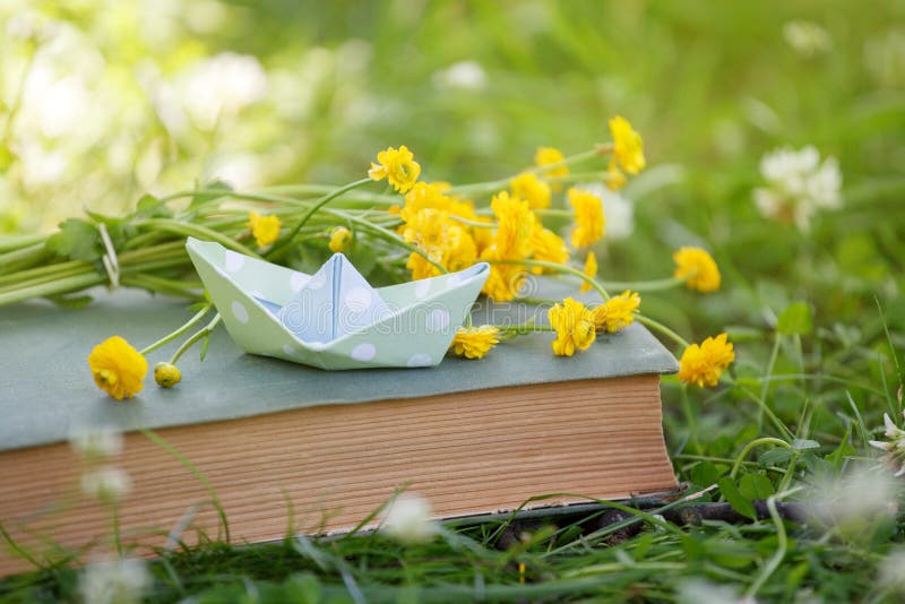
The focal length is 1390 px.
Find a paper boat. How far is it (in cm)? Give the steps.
Pixel: (335, 310)
Edge pixels: (208, 292), (459, 326)
Apparent size = √((459 − 208)² + (326 − 292)²) = 253 px
Real size ≈ 9.0 cm
Depth = focal length × real size ÷ apparent size = 1390 × 9.0 ÷ 253 = 49.4 cm
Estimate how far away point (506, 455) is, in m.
0.496
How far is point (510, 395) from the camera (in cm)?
49.2
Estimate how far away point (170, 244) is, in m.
0.560
